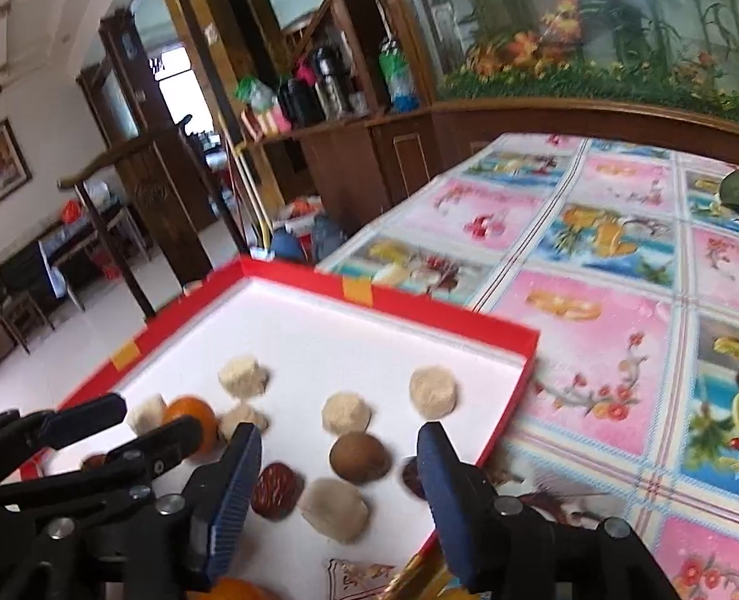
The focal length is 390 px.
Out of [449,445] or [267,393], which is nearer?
[449,445]

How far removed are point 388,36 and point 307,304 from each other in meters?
1.327

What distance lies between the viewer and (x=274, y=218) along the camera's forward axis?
1953 millimetres

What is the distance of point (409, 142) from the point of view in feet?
4.443

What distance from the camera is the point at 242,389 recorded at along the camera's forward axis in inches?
8.19

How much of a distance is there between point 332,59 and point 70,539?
1848 mm

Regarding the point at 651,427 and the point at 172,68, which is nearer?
the point at 651,427

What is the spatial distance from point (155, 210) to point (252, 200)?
1.094 meters

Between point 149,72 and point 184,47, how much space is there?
140.6 centimetres

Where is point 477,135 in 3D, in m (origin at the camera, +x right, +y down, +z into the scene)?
(0.385, -0.582, 1.232)

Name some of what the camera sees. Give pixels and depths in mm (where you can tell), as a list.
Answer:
- dark red date (410, 476)
- red-rimmed white tray (390, 308): 236 mm
- brown round fruit (359, 454): 151 mm
- orange (192, 406)

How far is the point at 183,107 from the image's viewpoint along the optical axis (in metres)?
3.725

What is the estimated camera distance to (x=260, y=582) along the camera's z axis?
0.402 ft

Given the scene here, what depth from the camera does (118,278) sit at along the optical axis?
3.105m

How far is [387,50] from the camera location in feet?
3.870

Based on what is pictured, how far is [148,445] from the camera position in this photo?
0.381ft

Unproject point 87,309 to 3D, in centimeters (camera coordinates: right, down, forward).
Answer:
(-245.6, 2.4, 271.3)
